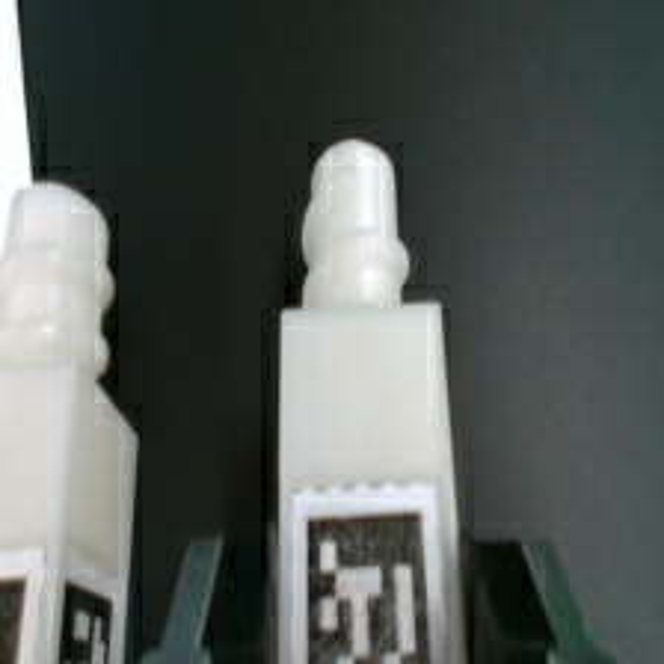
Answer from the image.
Pick the nearer of pixel <238, 286> and pixel <105, 478>. pixel <105, 478>
From the camera, how far is pixel <306, 606> (cm)? Digits only. 7.8
Pixel <19, 235>: less than 20cm from camera? Return a boolean. True
Based on this photo, what's the distance between pixel <223, 392> and pixel <238, 286> (cm)? Digits only. 1.7
How far is pixel <306, 606> away from pixel <194, 514> (cm)? Digits only. 4.3
What's the depth to pixel <223, 392> (cm)? Digits only. 11.6
Is distance camera to pixel <194, 514> smaller than 5cm? Return a boolean. False
